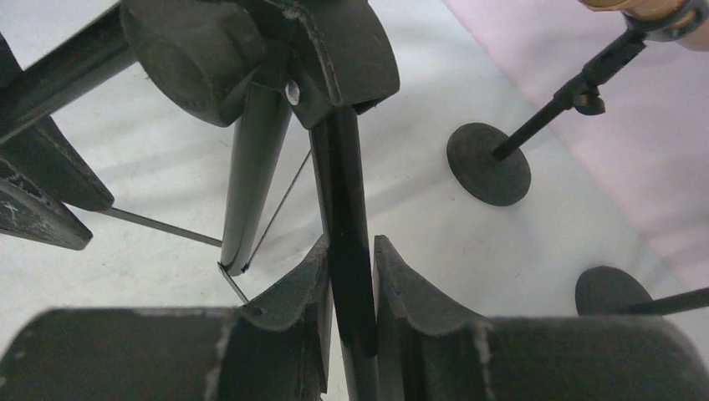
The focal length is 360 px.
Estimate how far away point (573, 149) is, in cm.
51.4
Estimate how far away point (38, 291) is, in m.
0.234
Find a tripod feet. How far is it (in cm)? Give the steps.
Location: (496, 180)
Opposite edges: (456, 131), (521, 199)
Span in pixels = sqrt((521 - 456)^2 + (199 - 131)^2) = 94 px
Actual span ≈ 10.9 cm
Distance = focal length * actual span / span in pixels = 360 * 10.9 / 94 = 41.7 cm
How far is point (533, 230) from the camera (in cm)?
41.7
